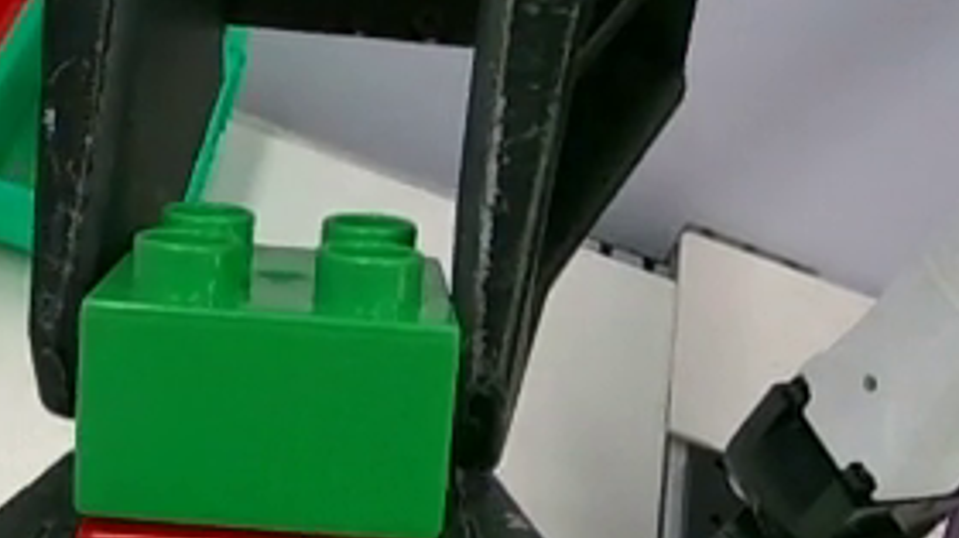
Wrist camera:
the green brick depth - 4 inches
